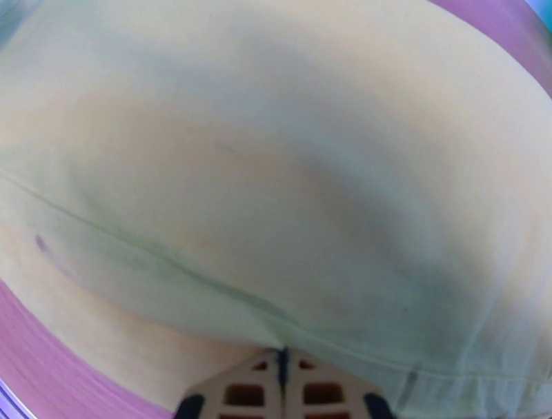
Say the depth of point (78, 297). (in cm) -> 8.8 cm
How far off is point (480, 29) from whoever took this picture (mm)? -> 149 mm
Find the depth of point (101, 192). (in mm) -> 92 mm
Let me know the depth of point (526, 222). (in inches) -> 4.1 in
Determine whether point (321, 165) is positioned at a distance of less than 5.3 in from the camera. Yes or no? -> yes
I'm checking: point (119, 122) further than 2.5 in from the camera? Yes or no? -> yes
